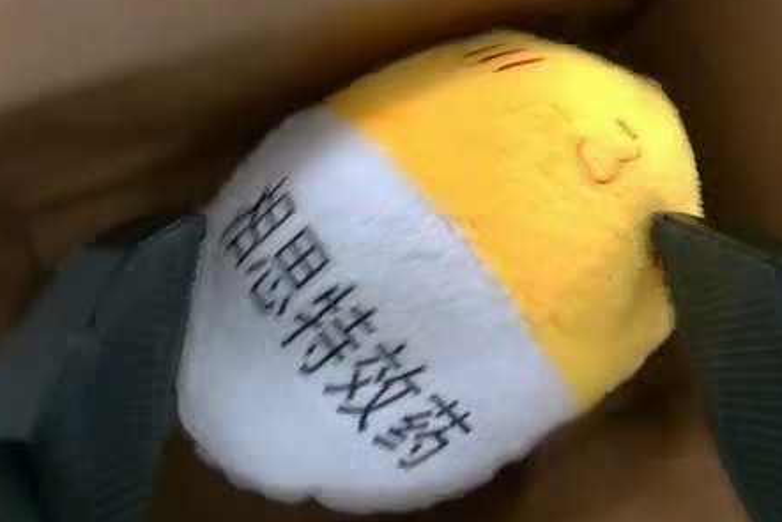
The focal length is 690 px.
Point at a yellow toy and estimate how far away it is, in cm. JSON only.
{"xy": [432, 284], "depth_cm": 9.5}
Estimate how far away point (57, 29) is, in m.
0.088
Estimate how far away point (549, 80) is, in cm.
10.1
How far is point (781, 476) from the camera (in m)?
0.074
